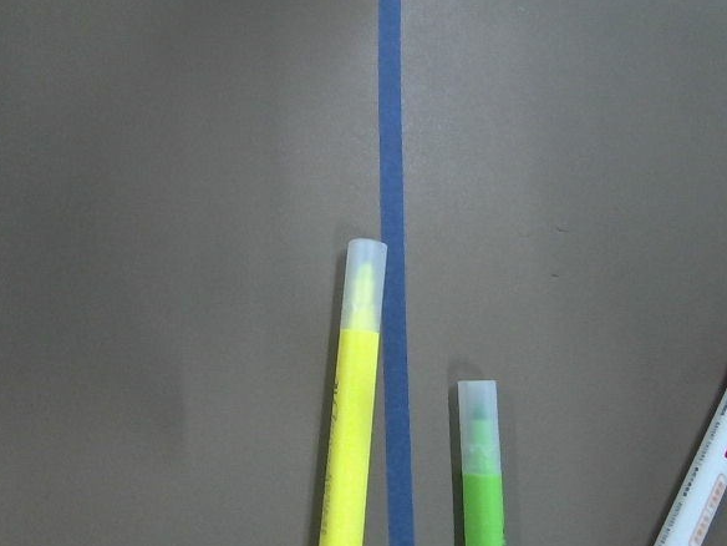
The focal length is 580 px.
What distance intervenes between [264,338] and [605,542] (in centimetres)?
16.5

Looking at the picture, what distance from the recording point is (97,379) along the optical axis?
0.204 m

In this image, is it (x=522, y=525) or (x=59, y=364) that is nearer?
(x=59, y=364)

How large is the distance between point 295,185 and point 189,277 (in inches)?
2.18

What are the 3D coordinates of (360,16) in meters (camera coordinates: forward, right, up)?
(0.253, -0.001, 0.112)

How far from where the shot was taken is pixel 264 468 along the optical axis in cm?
21.2

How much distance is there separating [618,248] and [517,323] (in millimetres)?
64

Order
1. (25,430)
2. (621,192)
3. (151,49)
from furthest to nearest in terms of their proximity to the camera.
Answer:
1. (621,192)
2. (151,49)
3. (25,430)

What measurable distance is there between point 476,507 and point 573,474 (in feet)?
0.162

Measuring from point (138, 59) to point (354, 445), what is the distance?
0.169 metres

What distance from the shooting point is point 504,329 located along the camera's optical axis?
0.244 metres

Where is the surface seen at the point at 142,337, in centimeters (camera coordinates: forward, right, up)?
(21.0, -8.0, -2.3)

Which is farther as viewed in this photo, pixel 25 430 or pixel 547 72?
pixel 547 72

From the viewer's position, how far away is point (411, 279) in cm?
23.8

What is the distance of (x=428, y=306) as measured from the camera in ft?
0.781

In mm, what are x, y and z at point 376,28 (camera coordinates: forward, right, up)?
(254, 6, 107)

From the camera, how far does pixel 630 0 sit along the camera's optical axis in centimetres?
29.1

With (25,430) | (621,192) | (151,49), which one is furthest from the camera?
(621,192)

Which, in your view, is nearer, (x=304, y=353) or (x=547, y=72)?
(x=304, y=353)

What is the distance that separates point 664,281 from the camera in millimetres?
267

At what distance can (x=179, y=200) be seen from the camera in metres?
0.222

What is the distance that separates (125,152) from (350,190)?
88 mm

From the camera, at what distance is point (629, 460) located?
247 millimetres
